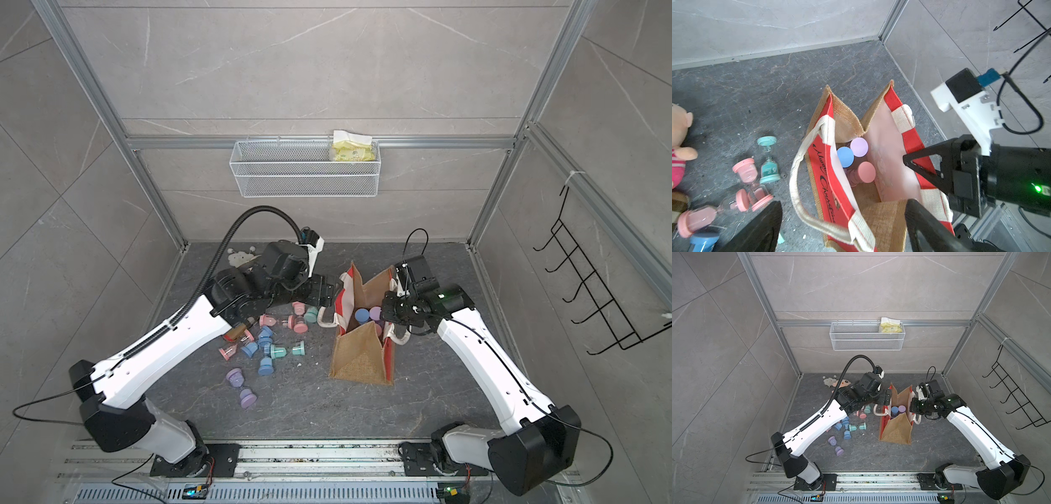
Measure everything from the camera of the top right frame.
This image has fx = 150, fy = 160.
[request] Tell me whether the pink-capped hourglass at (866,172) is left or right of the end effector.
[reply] Going by the photo, right.
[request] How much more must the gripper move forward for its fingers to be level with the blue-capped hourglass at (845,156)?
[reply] 0.20 meters forward.
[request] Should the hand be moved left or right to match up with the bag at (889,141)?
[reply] Right, judging by the image.
